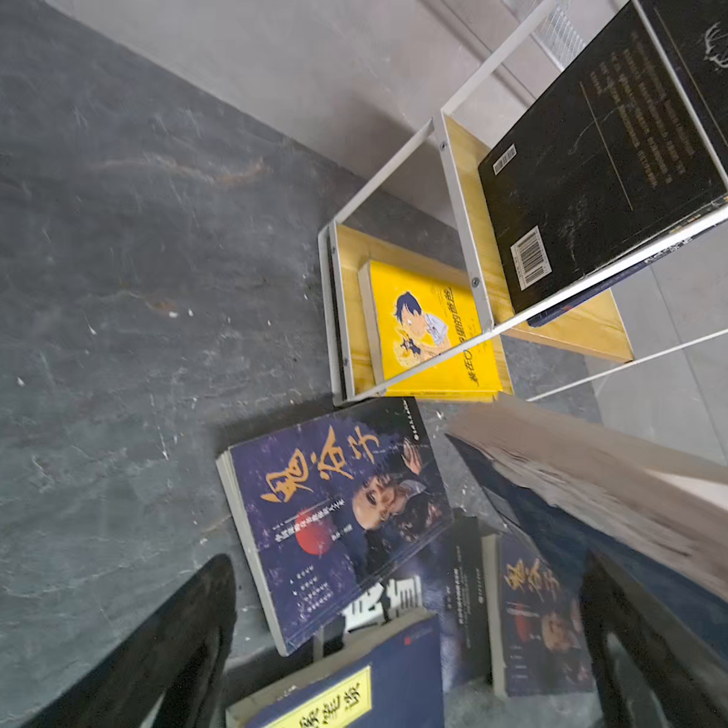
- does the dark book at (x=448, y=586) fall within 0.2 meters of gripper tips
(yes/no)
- no
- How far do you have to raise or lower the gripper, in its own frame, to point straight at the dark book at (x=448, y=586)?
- down 0.317 meters
